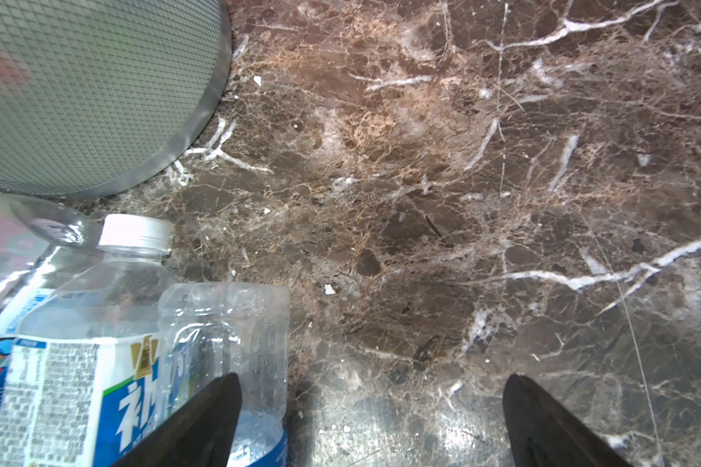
The real-world distance between the white-capped bottle at [76, 415] and the white cap at [133, 231] is approximately 82 mm.
Width-wise, the white cap comes in at 17 mm.
The white cap sits 152 mm from the camera.
